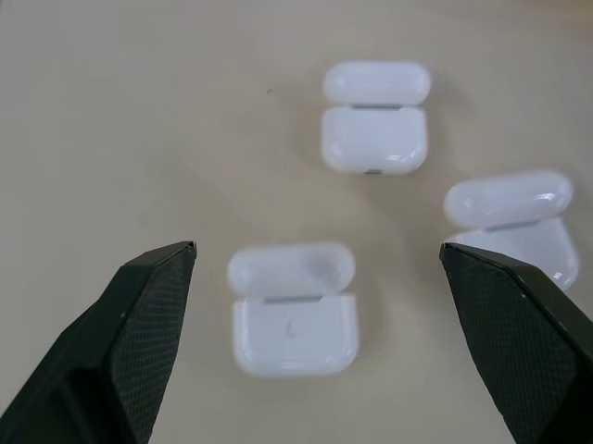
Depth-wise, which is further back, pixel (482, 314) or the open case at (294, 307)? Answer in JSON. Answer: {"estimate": "open case at (294, 307)"}
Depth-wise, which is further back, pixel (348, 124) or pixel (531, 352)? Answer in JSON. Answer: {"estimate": "pixel (348, 124)"}
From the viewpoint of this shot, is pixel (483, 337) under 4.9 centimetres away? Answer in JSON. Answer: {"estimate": false}
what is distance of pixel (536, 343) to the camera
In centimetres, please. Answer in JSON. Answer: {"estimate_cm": 6.5}
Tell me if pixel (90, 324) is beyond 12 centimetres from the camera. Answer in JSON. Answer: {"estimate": false}
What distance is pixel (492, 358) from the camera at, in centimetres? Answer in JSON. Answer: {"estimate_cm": 7.7}
